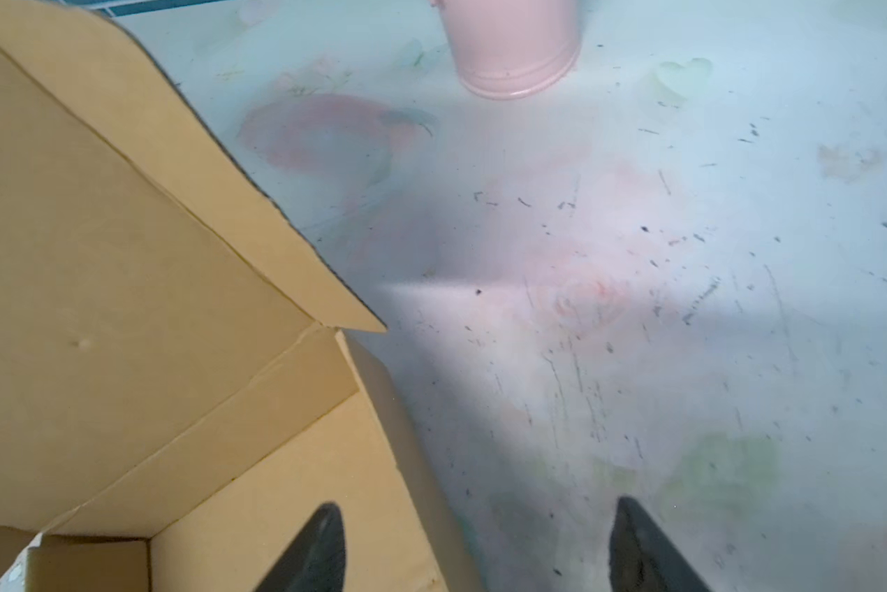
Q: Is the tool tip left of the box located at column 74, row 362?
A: No
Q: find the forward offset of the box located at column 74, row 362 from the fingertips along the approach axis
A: 6.2 centimeters
